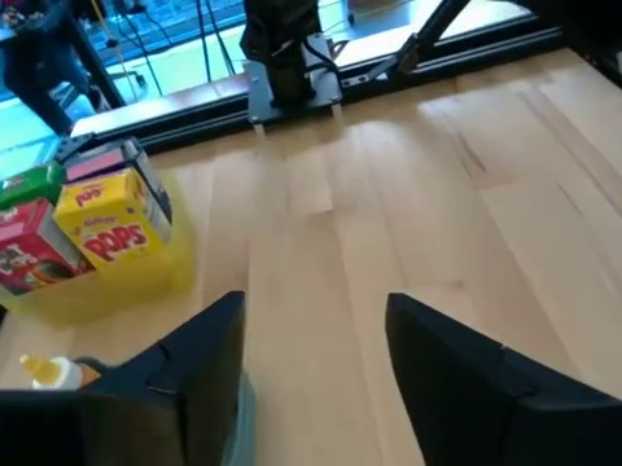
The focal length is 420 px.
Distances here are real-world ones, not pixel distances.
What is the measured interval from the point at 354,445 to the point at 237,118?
0.439m

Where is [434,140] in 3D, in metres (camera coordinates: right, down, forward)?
(0.138, -0.105, 0.488)

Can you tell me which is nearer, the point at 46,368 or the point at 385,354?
the point at 46,368

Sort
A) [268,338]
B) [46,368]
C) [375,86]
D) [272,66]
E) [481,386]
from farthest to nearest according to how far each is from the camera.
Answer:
[375,86] > [272,66] > [268,338] > [46,368] > [481,386]

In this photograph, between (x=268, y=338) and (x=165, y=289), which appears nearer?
(x=268, y=338)

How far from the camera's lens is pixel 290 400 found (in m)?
0.320

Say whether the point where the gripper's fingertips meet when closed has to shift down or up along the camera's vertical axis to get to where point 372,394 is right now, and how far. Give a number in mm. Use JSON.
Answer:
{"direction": "down", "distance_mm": 99}

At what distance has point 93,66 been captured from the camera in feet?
6.212

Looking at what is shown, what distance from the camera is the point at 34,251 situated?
0.344 meters

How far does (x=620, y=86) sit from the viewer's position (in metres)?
0.488

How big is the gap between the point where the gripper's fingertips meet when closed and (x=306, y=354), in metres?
0.247

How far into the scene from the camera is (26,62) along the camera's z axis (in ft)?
7.037

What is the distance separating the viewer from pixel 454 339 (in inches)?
3.13

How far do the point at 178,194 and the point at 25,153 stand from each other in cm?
272.7

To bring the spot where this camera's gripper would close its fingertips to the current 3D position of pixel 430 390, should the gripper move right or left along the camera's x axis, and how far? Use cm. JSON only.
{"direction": "right", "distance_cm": 2.2}

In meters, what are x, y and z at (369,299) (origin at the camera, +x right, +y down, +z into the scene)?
(0.050, 0.057, 0.366)

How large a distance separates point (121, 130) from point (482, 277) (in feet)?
1.835

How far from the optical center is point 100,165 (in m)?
0.367

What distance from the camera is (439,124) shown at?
505mm

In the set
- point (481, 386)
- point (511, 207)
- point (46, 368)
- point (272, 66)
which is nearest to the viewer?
point (481, 386)

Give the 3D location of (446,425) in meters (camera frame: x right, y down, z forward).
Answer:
(0.024, 0.035, 0.078)

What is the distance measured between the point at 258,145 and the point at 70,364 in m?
0.364

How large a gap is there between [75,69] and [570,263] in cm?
253.8

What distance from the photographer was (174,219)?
0.401 m

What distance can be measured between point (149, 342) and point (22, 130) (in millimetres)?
3211

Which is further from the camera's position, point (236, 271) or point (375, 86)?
point (375, 86)

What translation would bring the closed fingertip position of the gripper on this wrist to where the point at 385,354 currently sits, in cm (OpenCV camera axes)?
(5.6, 7.4, 22.2)
